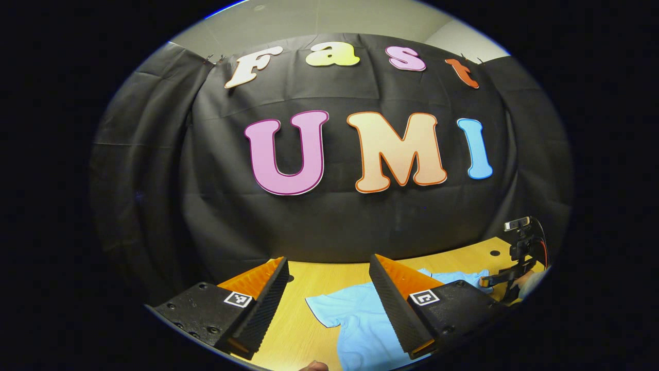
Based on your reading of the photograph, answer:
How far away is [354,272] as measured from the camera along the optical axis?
0.485 m

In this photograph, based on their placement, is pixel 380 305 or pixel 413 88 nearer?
pixel 380 305

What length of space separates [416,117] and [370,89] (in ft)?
0.677

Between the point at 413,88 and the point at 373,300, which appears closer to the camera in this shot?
the point at 373,300

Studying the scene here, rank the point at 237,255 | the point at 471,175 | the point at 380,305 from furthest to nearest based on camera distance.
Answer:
the point at 237,255 > the point at 471,175 > the point at 380,305

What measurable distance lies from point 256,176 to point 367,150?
0.384 m

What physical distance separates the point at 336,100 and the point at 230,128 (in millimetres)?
436

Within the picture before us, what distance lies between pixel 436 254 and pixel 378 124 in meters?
0.587

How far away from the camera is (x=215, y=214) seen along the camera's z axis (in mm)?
546

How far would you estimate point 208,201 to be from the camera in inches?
21.48

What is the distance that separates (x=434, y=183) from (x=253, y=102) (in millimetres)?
764

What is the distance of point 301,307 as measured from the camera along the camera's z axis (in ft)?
1.041

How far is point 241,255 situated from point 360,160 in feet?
2.024

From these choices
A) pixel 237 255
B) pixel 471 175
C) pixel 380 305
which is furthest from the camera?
pixel 237 255

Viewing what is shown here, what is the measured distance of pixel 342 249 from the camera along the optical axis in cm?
53.3

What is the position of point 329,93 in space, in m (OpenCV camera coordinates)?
(0.000, -0.393, 0.511)

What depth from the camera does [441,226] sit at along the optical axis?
48.7cm

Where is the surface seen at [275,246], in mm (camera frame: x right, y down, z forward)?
(-202, 245, 558)

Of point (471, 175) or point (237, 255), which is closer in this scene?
point (471, 175)

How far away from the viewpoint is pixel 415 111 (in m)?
0.479

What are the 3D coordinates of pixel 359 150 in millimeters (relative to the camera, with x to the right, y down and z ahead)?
(93, -133, 496)

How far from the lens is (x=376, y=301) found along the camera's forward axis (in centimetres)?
31.3

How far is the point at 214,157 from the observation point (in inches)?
21.32
